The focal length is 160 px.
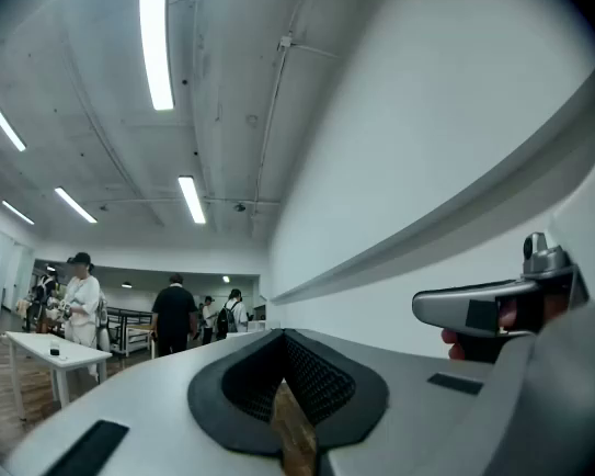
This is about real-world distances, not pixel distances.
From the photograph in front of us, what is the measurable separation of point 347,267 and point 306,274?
53.3cm

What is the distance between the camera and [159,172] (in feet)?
7.212

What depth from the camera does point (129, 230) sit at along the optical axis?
3.082 metres

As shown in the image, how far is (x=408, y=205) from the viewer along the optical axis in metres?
0.626

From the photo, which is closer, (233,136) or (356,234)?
(356,234)

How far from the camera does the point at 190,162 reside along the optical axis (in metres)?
2.190

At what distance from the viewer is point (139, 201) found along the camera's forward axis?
2.061 metres

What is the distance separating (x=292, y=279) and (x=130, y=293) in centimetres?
622.3

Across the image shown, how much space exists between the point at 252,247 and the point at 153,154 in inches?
113.11

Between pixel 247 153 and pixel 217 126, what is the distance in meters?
0.541

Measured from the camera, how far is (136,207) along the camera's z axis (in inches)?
113.91

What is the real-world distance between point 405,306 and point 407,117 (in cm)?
89.0

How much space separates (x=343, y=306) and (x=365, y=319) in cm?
27.3

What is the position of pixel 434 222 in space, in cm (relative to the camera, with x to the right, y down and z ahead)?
(59.5, -7.5, 61.8)

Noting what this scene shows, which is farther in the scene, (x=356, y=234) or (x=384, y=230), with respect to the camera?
(x=356, y=234)

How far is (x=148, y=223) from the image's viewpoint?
335.2 cm

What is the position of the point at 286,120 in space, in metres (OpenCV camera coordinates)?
(-0.102, -1.346, 1.677)

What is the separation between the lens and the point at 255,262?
391.9 centimetres

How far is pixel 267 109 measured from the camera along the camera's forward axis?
1.640 meters

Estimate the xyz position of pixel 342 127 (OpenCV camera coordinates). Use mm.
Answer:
(341, -813, 1098)

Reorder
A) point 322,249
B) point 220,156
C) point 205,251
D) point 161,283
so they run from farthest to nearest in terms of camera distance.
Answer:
point 161,283, point 205,251, point 220,156, point 322,249

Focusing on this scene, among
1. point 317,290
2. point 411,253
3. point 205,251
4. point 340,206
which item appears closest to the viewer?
point 411,253

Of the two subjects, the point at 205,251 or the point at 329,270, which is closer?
the point at 329,270
